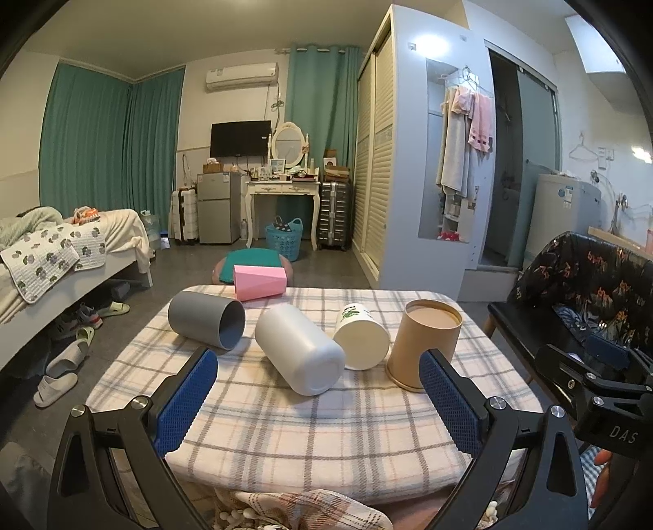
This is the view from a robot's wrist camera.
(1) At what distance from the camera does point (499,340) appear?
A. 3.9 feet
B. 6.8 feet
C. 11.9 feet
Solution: A
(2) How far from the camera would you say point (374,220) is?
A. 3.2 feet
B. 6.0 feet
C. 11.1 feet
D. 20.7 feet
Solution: B
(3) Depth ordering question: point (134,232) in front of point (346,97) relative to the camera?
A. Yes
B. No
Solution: A
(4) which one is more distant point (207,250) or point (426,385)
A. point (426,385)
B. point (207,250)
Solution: B
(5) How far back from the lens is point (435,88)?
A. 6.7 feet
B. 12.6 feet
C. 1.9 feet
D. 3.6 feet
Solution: D
